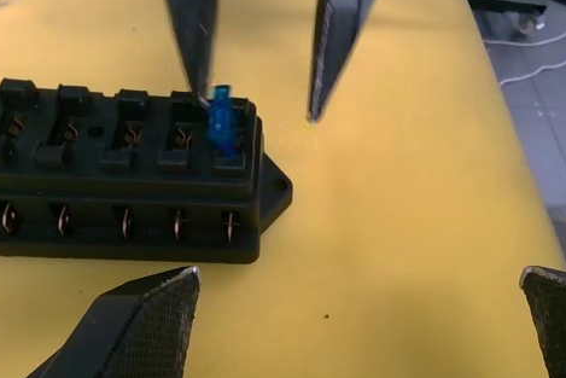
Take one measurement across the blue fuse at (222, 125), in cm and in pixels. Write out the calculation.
Real size ≈ 1.8 cm
Endpoints: (221, 85), (224, 155)
Size in pixels = sqrt((224 - 221)^2 + (155 - 85)^2) = 70 px
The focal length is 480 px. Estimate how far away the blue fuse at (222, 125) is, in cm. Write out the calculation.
Depth = focal length * real size / size in pixels = 480 * 1.8 / 70 = 12.3 cm
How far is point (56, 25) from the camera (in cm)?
20.3
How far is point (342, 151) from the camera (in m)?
0.174
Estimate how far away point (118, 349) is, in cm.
6.4
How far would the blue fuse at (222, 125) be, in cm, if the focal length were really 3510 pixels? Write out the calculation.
Depth = focal length * real size / size in pixels = 3510 * 1.8 / 70 = 90.3 cm
